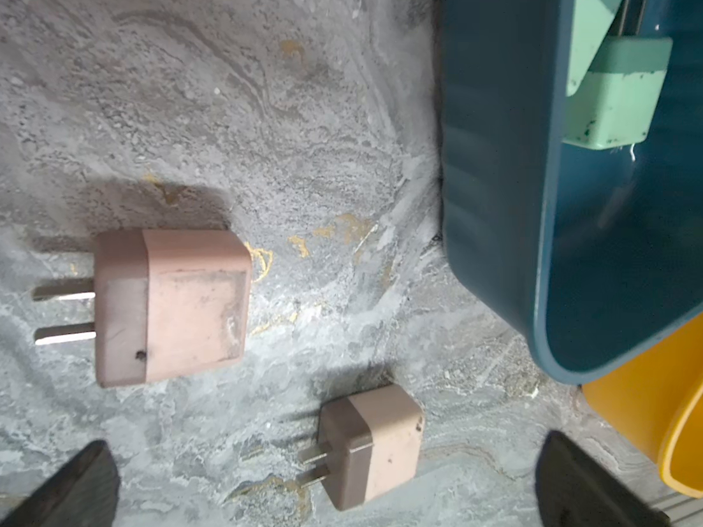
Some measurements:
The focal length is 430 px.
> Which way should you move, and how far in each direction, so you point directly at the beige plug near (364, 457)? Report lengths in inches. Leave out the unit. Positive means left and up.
-0.6, -3.5
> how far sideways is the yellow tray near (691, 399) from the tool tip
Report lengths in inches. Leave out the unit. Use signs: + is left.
-7.8
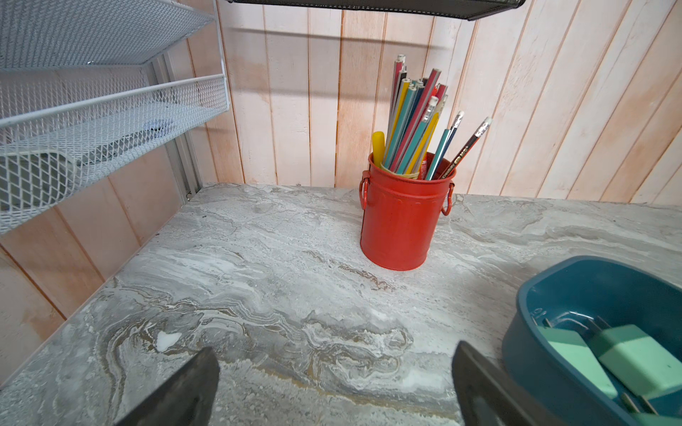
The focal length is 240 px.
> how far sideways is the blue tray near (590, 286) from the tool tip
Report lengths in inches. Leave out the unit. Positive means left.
-9.2
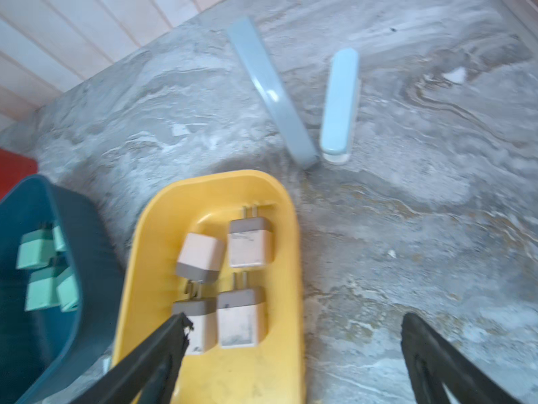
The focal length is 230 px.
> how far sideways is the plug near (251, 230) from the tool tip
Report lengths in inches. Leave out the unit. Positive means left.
2.0
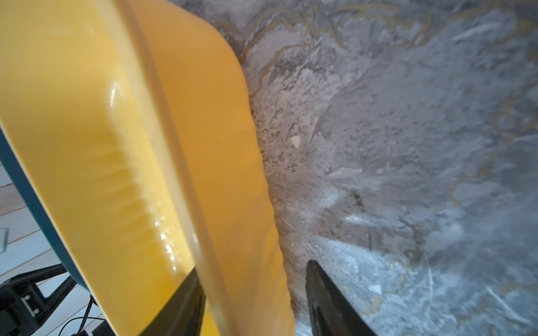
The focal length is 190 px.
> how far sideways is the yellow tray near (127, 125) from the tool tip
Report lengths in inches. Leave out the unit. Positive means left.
4.3
